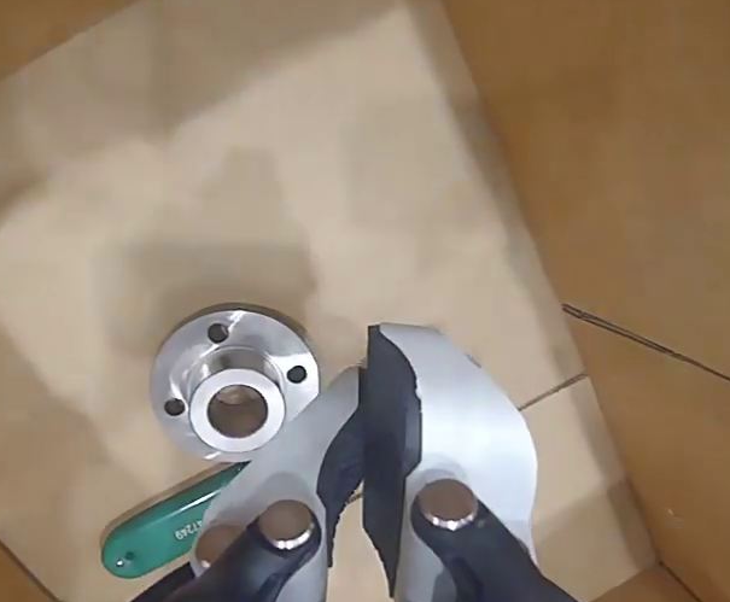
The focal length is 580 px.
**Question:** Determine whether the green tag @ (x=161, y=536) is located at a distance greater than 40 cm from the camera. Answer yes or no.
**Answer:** no

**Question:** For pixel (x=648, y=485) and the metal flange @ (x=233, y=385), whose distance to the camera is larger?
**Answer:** pixel (x=648, y=485)

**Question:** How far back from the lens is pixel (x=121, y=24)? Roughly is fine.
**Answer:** roughly 17 cm

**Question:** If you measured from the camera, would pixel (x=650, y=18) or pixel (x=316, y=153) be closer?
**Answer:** pixel (x=650, y=18)

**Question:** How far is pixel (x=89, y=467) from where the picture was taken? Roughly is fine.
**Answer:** roughly 20 cm

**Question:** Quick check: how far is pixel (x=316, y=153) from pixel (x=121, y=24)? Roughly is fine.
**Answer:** roughly 6 cm

